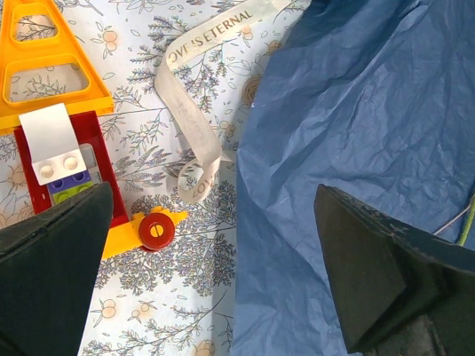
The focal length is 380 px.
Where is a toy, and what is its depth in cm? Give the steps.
Position in the image: (52, 122)
Edges: (20, 159), (113, 101)
Size in the image = sqrt((113 - 20)^2 + (159 - 101)^2) = 110 px
Actual size ≈ 8.4 cm
Distance from the camera = focal length * actual size / size in the image = 380 * 8.4 / 110 = 29.0 cm
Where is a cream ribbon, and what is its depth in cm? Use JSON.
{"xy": [209, 34], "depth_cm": 38.7}
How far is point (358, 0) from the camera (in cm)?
37.5
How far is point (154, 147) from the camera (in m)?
0.354
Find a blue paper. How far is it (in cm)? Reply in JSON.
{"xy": [384, 87], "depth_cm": 41.0}
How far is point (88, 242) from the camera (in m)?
0.124
